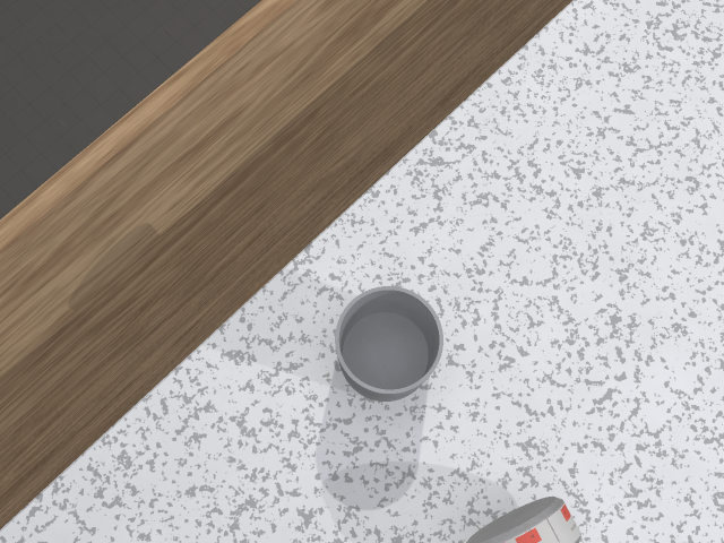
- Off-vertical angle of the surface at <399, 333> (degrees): 90
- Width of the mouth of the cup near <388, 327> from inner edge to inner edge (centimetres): 7.6
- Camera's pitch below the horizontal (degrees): 76
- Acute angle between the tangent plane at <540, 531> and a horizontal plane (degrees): 13
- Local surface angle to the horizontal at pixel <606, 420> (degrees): 0
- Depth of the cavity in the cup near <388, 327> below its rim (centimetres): 9.0
